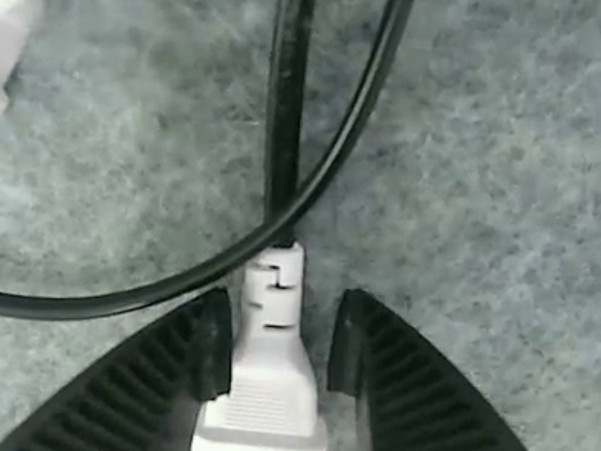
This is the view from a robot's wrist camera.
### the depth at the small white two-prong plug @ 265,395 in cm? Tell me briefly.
Around 11.9 cm.

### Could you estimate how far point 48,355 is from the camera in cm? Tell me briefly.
Depth: 13.2 cm.

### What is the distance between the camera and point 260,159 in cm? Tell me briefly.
Roughly 11.5 cm.

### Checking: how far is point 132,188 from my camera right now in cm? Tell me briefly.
11.8 cm.

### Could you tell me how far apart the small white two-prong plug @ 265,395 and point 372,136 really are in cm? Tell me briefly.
Around 4.7 cm, point to point.

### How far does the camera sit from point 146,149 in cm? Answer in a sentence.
Its depth is about 11.5 cm.

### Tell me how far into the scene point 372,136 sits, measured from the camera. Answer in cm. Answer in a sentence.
The depth is 11.4 cm.

